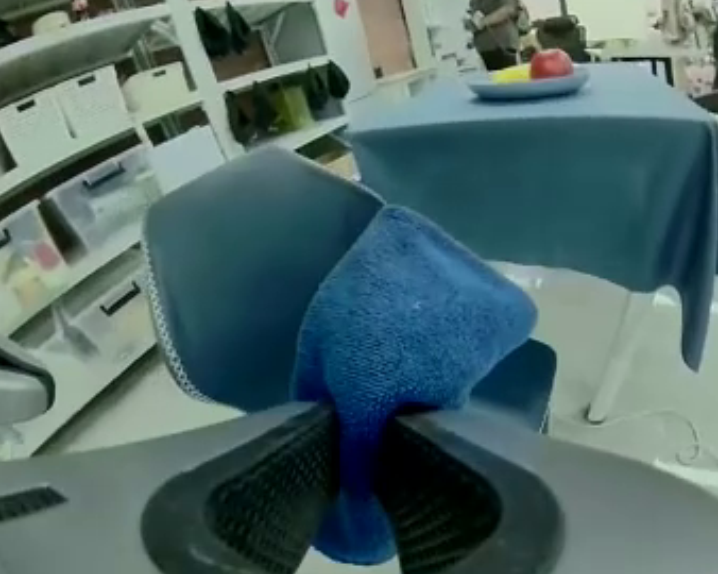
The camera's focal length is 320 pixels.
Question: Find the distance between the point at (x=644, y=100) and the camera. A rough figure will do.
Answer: It's roughly 315 millimetres from the lens.

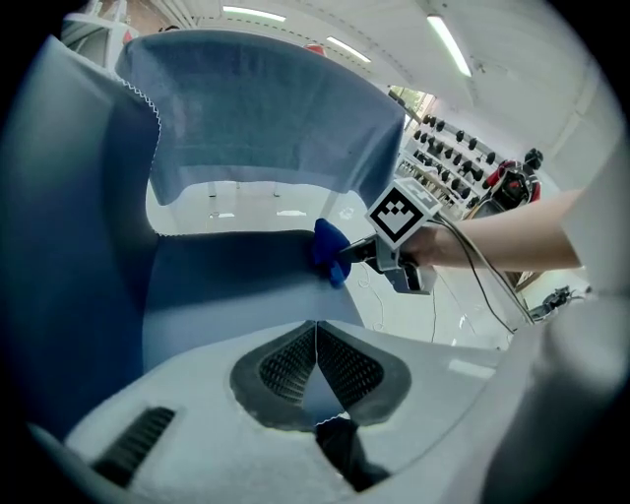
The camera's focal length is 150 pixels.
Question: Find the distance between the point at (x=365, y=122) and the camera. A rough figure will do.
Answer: It's roughly 272 millimetres from the lens.

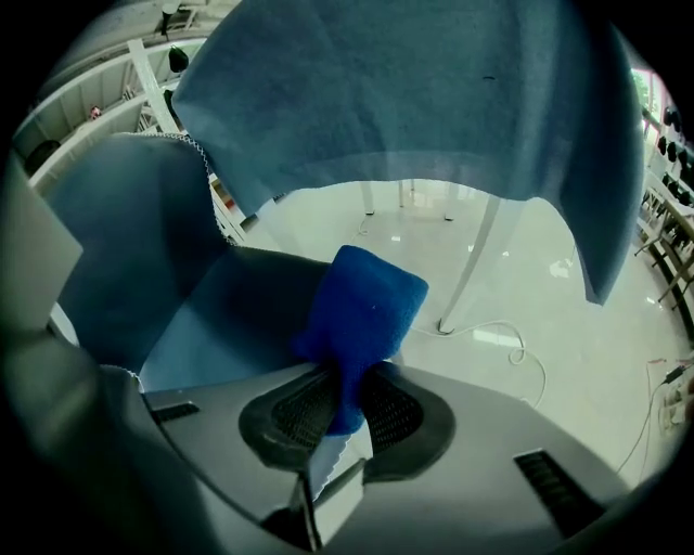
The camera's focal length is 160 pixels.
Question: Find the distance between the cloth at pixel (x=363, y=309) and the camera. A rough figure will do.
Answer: It's roughly 108 millimetres from the lens.

